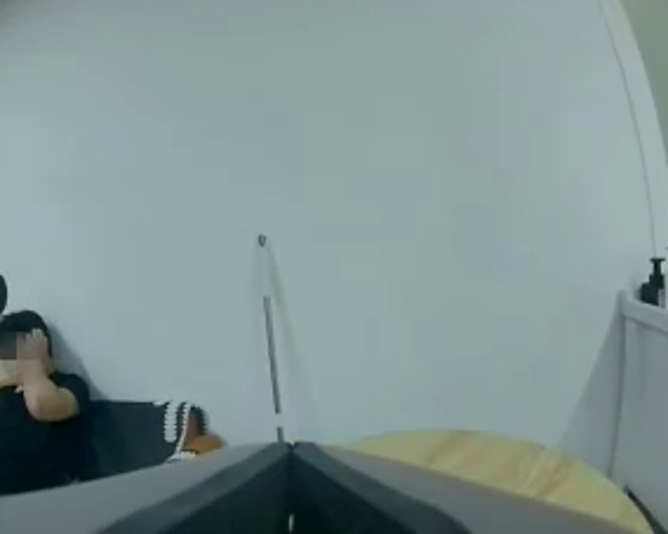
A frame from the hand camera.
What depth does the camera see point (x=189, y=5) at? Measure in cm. 100 centimeters
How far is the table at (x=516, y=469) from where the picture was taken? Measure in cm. 46 centimeters
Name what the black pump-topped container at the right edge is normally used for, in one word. Dispensing
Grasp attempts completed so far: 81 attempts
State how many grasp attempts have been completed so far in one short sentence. 81 grasp attempts have been completed so far.
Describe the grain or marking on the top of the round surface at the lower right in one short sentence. It has a pale, streaky wood-grain pattern.
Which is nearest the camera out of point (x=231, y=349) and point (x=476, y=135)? Point (x=476, y=135)
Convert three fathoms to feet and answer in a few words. 18 feet
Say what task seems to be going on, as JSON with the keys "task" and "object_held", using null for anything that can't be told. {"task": null, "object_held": null}
